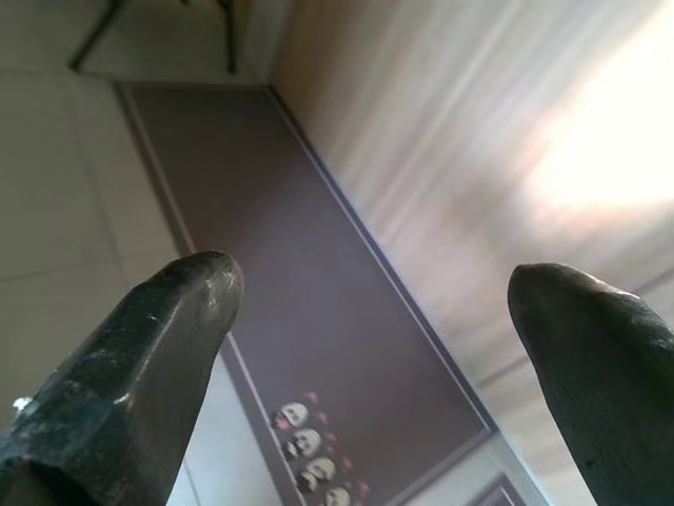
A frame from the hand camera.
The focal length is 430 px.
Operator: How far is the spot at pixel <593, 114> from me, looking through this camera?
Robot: 60.3 centimeters
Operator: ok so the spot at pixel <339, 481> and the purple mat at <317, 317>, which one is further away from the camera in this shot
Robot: the purple mat at <317, 317>
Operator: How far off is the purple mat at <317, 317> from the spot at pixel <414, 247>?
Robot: 28.4 centimeters
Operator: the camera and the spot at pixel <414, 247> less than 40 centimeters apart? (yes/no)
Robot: no
